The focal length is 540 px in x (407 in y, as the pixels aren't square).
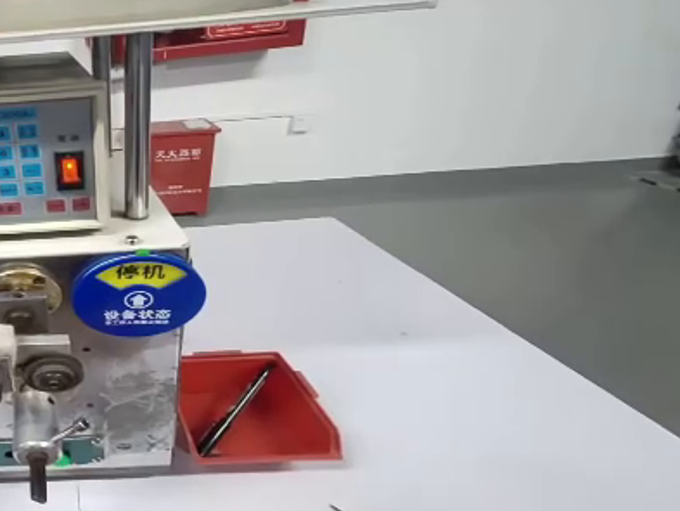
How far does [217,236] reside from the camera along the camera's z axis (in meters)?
0.919

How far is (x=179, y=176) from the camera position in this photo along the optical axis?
2396mm

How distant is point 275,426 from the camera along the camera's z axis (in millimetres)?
563

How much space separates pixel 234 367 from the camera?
1.880ft

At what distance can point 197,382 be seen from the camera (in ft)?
1.824

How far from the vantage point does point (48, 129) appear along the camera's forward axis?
0.255 meters

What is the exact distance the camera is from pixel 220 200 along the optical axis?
2651mm
